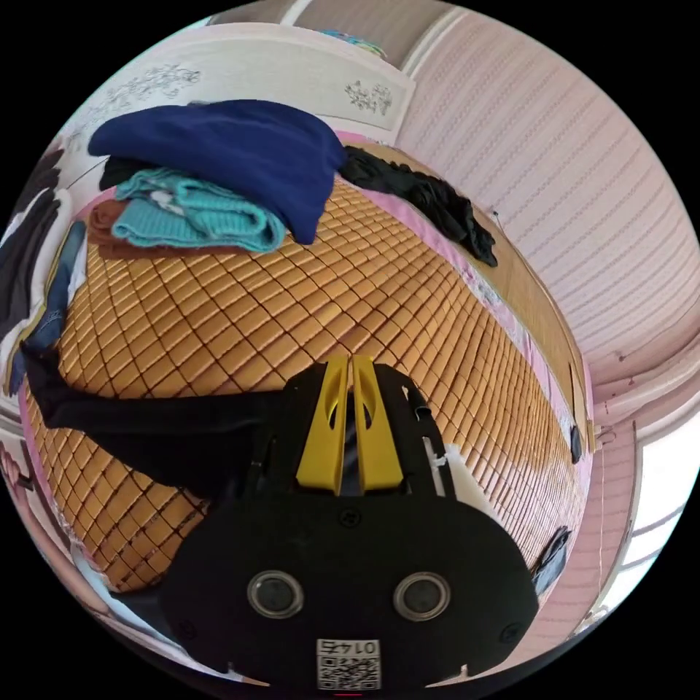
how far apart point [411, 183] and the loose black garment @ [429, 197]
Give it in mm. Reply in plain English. About 62 mm, straight-line.
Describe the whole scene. A gripper with yellow jaws is held over a brown tiled mat in a room with pale pink patterned walls. A stack of folded clothes in blue, teal and brown sits on the mat, and dark garments lie loose around it. More clothes are at the left edge, and a bright window is on the right.
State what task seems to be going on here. It looks like clothes are being folded and stacked on a bed-like surface.
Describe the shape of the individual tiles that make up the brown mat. The tiles are small rectangles laid out in a grid.
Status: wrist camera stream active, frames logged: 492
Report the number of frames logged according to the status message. The status message says 492 frames have been logged.
